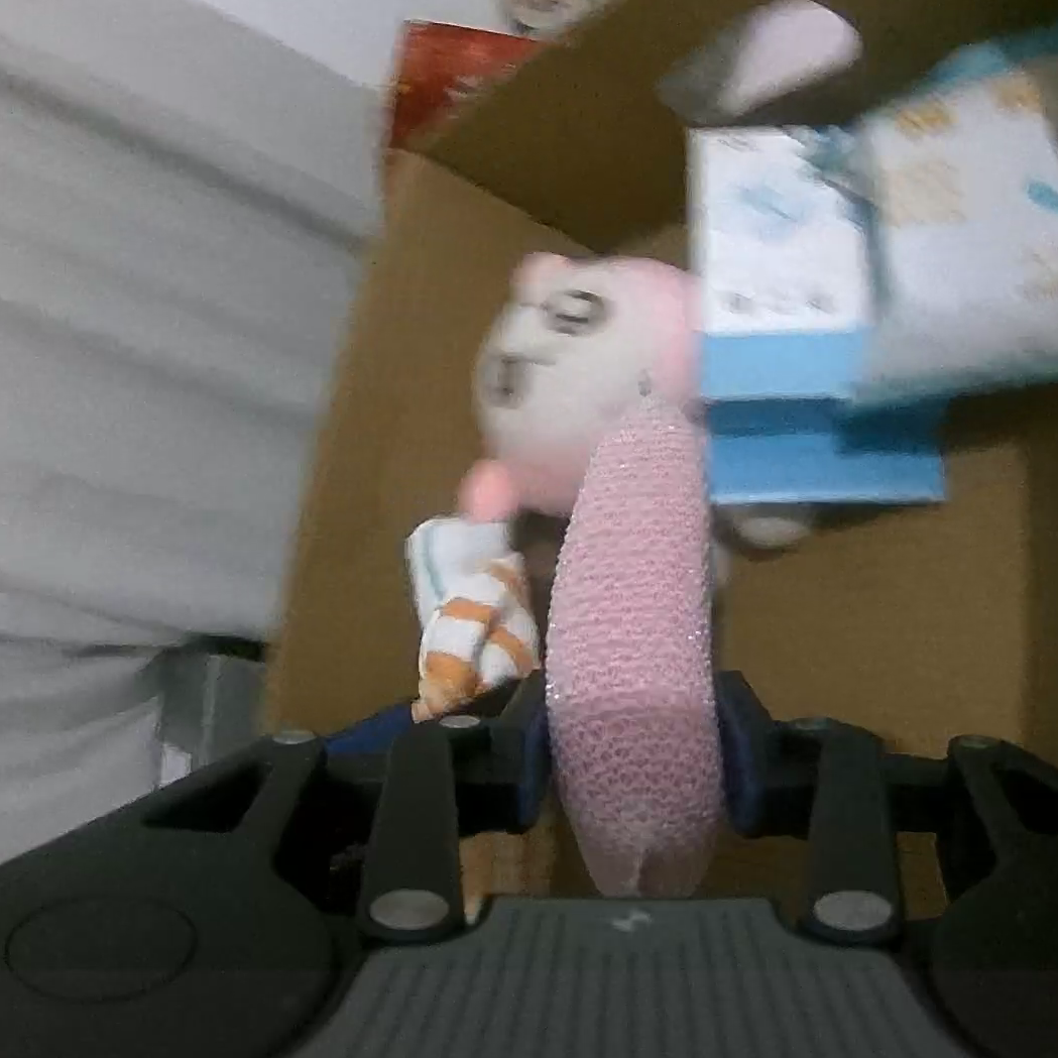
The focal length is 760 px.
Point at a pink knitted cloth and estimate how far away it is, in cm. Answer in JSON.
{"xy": [628, 622], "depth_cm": 12.9}
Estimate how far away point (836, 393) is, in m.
0.20
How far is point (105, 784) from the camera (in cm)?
97.1
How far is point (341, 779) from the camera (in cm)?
8.4
